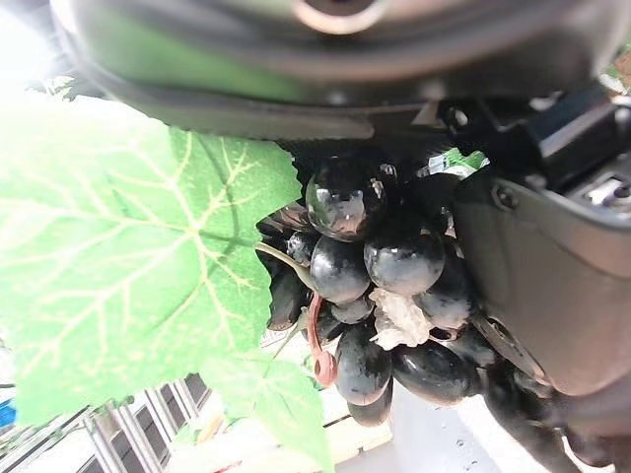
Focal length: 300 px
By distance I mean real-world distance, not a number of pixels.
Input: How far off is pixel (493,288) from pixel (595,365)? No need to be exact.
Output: Estimated: 3 centimeters.
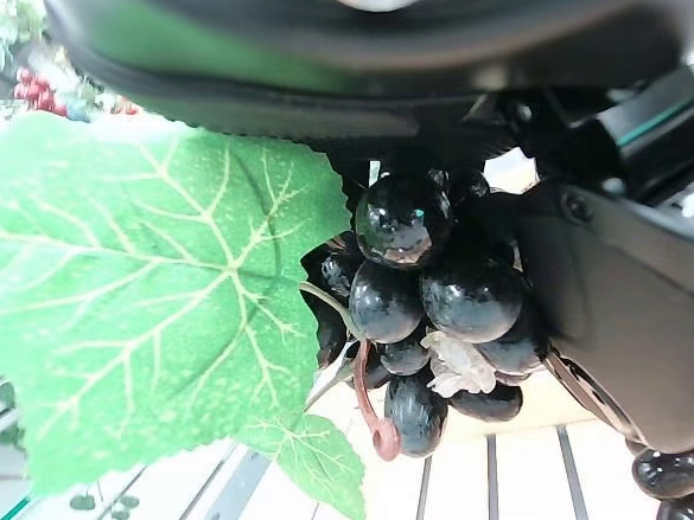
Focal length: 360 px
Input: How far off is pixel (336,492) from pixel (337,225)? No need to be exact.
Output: Estimated: 8 centimeters.
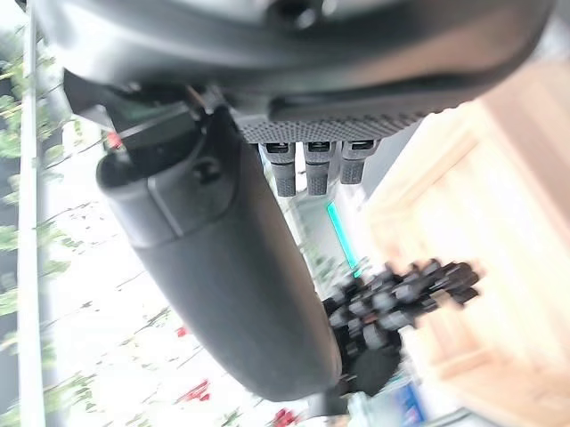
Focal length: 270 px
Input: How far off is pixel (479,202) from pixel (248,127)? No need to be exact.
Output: Estimated: 41 centimeters.
